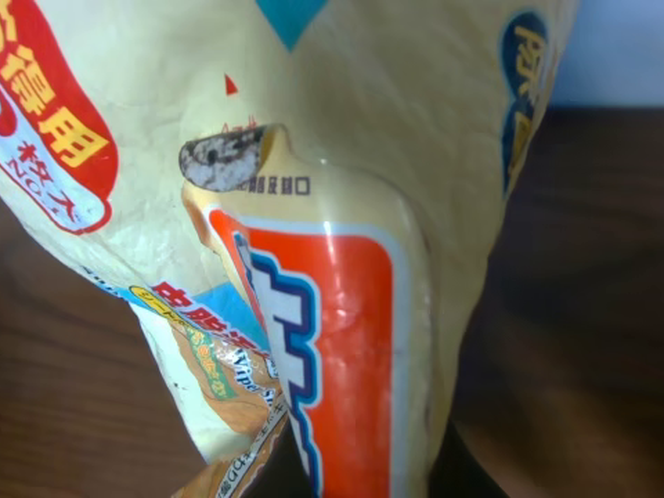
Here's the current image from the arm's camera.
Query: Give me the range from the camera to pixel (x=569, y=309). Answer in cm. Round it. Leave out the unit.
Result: 20
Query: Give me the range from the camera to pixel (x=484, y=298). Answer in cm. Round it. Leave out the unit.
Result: 21
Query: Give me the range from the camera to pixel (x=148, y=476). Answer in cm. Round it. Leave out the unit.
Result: 21
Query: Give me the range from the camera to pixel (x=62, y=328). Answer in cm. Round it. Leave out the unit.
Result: 25
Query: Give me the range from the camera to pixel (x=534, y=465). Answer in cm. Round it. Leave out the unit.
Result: 18
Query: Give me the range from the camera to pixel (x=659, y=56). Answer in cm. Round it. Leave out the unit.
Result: 21
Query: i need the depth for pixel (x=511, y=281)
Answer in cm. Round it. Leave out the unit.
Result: 21
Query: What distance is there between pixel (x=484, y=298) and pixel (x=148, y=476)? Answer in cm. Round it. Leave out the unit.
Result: 18
